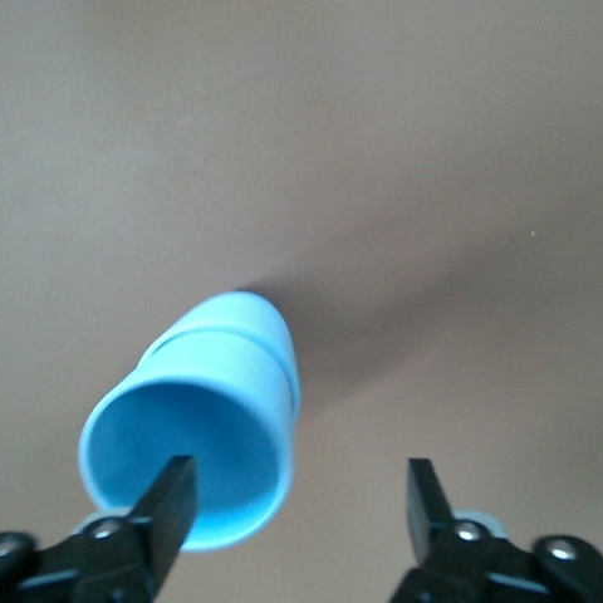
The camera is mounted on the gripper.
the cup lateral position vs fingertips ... Left 33 millimetres.
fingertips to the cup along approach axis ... 40 millimetres.
